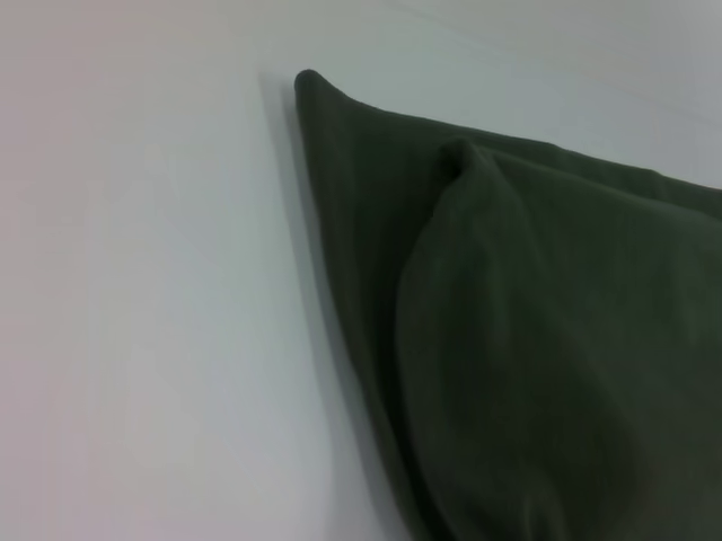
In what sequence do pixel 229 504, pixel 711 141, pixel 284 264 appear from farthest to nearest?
pixel 711 141
pixel 284 264
pixel 229 504

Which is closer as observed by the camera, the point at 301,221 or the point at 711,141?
the point at 301,221

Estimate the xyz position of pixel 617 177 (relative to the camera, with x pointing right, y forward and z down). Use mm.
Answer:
(138, 362, -51)

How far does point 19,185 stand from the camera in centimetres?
20.7

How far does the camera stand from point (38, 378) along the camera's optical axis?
181mm

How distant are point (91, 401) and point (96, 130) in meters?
0.09

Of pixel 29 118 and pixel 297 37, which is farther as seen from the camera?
pixel 297 37

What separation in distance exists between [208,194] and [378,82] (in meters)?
0.11

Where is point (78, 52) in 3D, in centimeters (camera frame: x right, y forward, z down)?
(-9.5, 24.1, -7.7)

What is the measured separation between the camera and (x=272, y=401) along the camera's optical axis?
20.8cm

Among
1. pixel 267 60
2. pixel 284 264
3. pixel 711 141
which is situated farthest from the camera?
pixel 711 141

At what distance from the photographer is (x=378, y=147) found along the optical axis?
289mm

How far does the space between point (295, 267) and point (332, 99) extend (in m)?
0.09

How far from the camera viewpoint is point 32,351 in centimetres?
18.4

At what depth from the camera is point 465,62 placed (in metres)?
0.35

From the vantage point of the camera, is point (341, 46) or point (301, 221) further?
point (341, 46)

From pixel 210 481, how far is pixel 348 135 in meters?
0.15

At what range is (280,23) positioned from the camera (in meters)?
0.30

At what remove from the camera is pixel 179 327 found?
0.21 meters

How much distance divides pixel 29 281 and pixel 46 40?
0.10 meters

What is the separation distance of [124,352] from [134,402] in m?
0.01

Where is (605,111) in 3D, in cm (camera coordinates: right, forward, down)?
(14.4, 39.6, -9.4)

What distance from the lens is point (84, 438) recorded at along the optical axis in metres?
0.18
